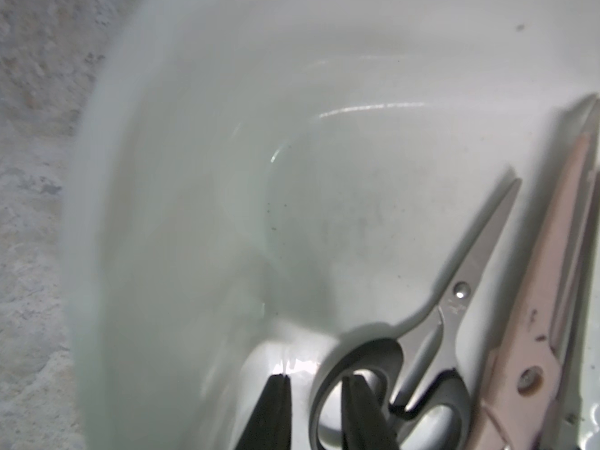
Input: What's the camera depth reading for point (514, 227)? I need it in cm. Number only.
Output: 9.7
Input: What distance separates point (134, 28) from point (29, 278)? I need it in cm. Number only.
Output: 8.8
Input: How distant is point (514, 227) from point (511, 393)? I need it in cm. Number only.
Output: 5.3
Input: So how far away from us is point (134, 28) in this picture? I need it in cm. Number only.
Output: 9.5
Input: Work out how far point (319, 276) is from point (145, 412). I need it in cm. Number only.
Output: 8.1
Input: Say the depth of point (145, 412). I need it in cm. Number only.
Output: 11.7
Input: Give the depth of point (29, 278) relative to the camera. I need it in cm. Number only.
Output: 11.3
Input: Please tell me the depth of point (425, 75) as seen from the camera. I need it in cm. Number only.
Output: 8.6
